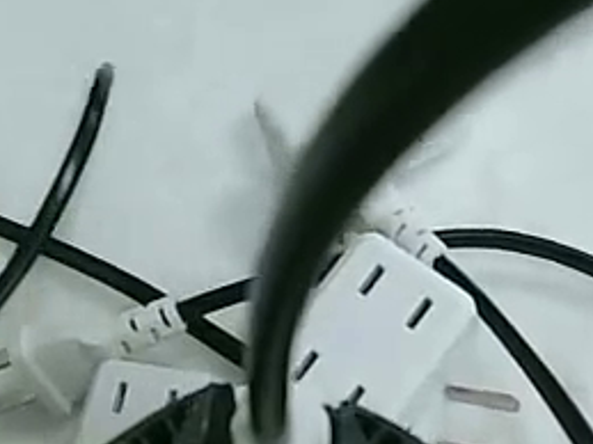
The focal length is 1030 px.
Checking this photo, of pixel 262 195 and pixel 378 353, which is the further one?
pixel 262 195

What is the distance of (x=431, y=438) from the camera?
0.215 m

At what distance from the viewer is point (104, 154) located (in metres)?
0.285

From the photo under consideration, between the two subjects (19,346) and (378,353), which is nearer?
(378,353)

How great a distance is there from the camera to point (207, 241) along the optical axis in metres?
0.264

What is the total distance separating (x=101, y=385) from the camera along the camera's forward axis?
0.226 m

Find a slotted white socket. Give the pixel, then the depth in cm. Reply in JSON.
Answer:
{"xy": [374, 323], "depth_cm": 19.9}

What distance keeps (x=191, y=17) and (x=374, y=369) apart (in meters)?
0.147

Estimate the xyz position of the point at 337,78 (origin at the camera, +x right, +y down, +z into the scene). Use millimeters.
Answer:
(11, -39, 282)

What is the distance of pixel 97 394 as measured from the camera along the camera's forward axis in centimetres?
22.5

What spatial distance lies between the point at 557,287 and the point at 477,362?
26 millimetres

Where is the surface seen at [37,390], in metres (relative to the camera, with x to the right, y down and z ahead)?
(-0.060, 0.039, 0.240)

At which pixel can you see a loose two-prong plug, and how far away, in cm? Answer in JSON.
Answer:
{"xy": [37, 378], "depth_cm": 23.8}

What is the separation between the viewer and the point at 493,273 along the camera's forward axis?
0.242m

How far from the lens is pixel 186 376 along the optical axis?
22.2cm

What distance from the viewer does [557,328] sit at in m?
0.232

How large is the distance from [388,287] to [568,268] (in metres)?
0.060

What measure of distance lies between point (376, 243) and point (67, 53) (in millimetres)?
142

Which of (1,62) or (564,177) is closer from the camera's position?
(564,177)
